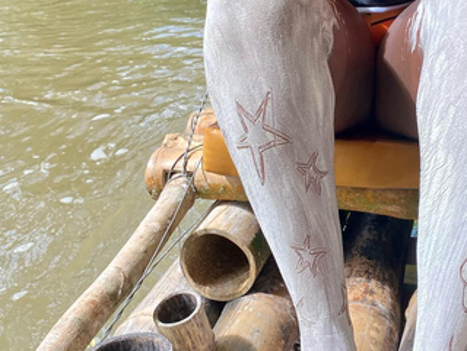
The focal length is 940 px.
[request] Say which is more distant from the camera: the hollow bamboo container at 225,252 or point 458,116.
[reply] the hollow bamboo container at 225,252
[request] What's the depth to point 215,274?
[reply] 111.7 cm
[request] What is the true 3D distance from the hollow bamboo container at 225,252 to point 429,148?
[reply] 46.1 cm
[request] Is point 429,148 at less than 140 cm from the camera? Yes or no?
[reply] yes
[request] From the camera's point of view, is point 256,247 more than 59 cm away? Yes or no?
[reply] yes
